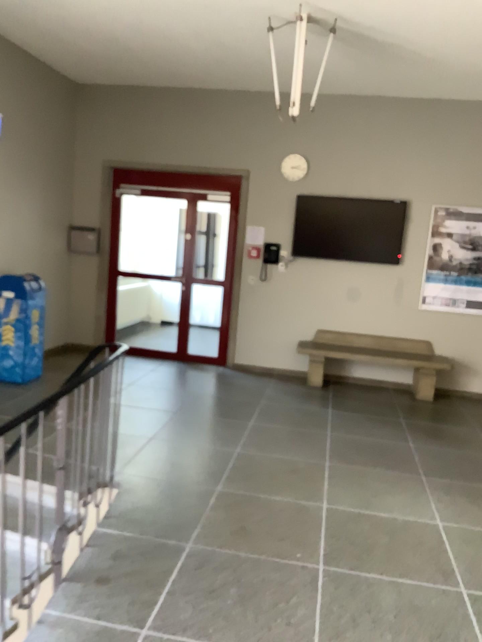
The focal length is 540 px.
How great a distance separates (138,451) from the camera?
3.96 metres

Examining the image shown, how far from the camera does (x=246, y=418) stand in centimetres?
489

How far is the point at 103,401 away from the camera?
283 centimetres

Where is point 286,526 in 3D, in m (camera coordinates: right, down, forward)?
(0.26, 1.21, 3.08)

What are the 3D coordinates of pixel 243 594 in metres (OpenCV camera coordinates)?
(0.02, 1.28, 2.47)

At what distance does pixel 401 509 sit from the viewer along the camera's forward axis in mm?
3400

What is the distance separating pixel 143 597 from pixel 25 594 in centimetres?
50

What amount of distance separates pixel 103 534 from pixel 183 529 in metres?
0.43

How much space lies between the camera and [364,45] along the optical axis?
469 cm

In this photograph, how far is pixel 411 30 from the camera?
4.26 metres

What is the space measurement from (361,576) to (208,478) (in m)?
1.25

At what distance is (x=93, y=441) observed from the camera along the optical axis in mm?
2809

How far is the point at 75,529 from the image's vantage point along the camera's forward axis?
2.68 m

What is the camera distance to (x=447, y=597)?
2.58m

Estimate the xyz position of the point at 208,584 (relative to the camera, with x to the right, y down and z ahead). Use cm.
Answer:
(-15, 126, 253)
